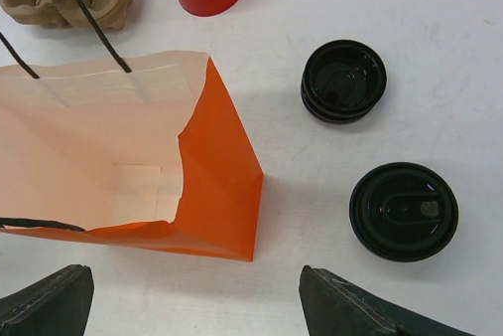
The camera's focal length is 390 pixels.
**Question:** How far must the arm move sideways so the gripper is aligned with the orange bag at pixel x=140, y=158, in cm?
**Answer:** left by 6.7

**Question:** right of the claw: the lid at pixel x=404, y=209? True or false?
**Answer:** True

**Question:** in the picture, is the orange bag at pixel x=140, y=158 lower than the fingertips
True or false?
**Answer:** False

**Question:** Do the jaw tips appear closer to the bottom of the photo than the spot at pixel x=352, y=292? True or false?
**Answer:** False

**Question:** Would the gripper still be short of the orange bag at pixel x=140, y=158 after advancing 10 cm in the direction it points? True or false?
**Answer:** True

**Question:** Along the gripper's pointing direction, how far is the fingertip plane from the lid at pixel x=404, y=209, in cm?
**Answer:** 13.1

